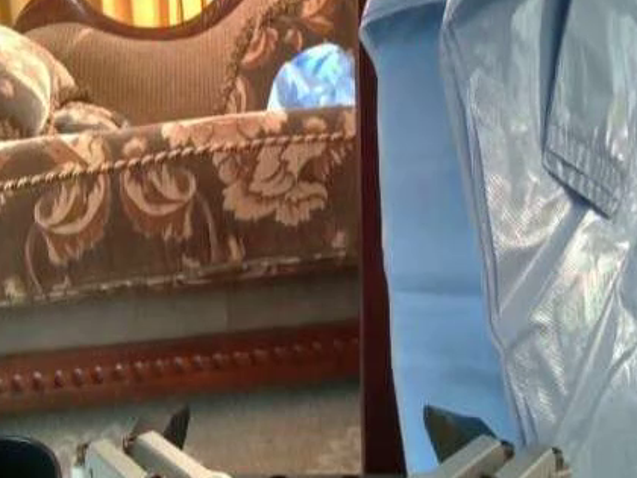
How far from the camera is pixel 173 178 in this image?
33.35 inches

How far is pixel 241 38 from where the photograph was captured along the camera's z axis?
4.852ft

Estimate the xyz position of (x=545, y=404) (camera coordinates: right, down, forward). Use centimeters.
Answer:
(8.5, 4.7, 19.2)

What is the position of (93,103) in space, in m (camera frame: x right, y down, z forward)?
(-0.753, -0.339, 1.593)

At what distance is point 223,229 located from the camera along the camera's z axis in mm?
857

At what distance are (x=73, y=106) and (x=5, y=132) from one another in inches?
19.34

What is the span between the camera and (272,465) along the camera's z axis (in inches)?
34.79

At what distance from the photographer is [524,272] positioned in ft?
0.64

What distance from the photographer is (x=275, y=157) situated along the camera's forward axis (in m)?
0.87

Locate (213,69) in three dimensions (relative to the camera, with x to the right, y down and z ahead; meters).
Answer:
(-0.365, -0.438, 1.682)

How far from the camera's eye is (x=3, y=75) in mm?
1028

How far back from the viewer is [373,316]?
1.997 ft

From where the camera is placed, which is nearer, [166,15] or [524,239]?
[524,239]

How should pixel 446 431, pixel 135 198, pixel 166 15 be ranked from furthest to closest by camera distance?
pixel 166 15, pixel 135 198, pixel 446 431

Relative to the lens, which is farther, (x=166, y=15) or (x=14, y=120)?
(x=166, y=15)

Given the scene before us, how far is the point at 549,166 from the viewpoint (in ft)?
0.67

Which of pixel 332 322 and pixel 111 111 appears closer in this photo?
pixel 332 322

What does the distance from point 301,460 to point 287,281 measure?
253 millimetres

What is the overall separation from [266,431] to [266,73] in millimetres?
799

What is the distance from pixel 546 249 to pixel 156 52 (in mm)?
1697

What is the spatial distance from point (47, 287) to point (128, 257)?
0.15 metres

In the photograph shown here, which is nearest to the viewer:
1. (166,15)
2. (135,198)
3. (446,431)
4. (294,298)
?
(446,431)
